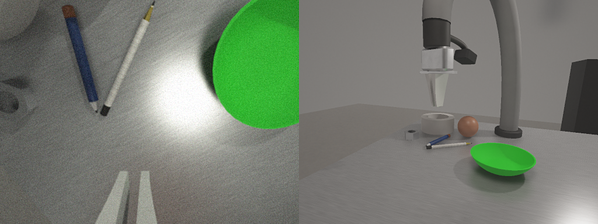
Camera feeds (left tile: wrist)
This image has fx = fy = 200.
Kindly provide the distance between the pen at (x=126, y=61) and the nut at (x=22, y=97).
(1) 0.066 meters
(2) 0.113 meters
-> (2)
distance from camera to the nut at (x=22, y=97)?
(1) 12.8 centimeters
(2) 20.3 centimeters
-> (2)
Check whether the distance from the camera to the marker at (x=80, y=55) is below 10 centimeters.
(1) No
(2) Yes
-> (1)
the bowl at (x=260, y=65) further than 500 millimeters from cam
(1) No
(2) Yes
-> (1)
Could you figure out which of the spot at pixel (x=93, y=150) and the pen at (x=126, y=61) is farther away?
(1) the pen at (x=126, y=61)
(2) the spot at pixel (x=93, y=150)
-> (2)
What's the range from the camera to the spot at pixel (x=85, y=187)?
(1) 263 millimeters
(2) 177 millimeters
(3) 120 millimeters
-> (1)
